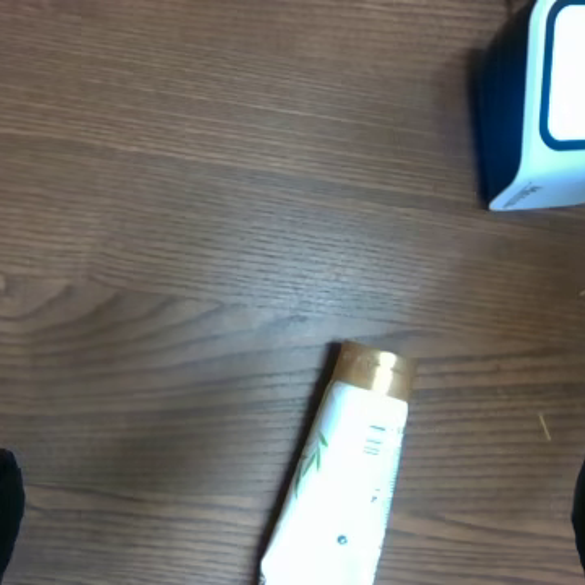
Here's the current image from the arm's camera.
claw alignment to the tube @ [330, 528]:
Right by 2.2 centimeters and down by 18.0 centimeters.
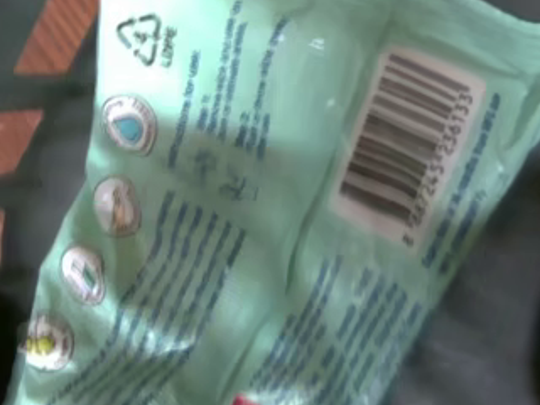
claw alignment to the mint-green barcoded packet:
Right by 1.0 centimeters and up by 3.7 centimeters.
